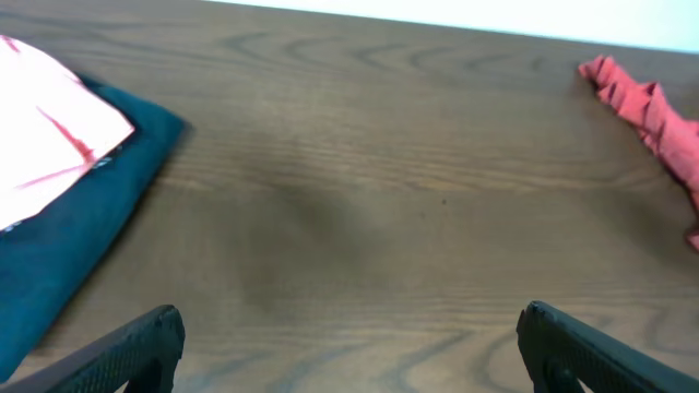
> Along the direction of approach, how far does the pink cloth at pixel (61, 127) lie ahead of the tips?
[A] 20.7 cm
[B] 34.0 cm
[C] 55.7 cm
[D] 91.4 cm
A
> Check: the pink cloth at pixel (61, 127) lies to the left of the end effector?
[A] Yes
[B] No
A
